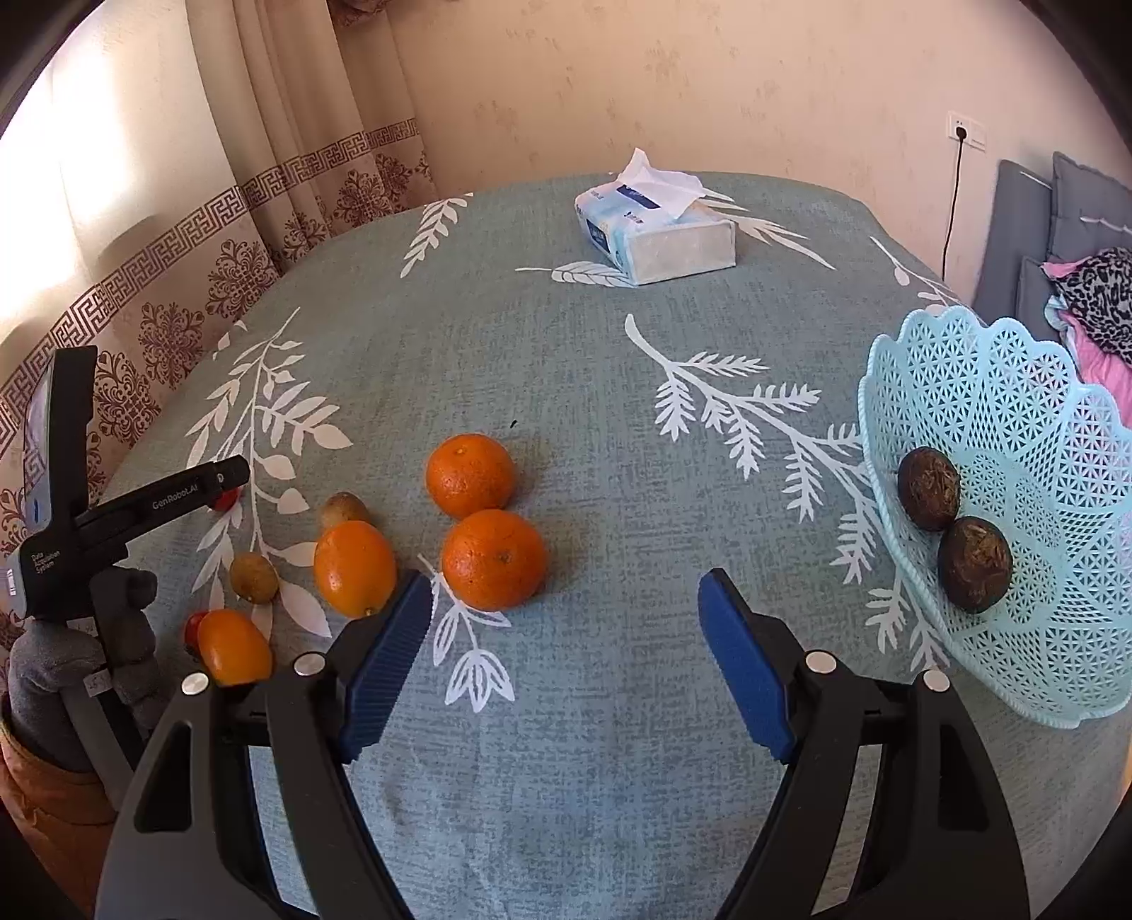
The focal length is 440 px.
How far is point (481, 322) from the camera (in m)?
0.30
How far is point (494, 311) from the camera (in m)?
0.30
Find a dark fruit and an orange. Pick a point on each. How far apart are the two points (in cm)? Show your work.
Dark fruit: at (925, 480), depth ≈ 13.4 cm
Orange: at (493, 557), depth ≈ 14.9 cm
Offset across the image ≈ 17.7 cm
Depth offset = 14.9 − 13.4 = 1.5 cm
Total distance = √(offset across the image² + depth offset²) = √(17.7² + 1.5²) = 17.8 cm
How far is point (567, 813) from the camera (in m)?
0.11
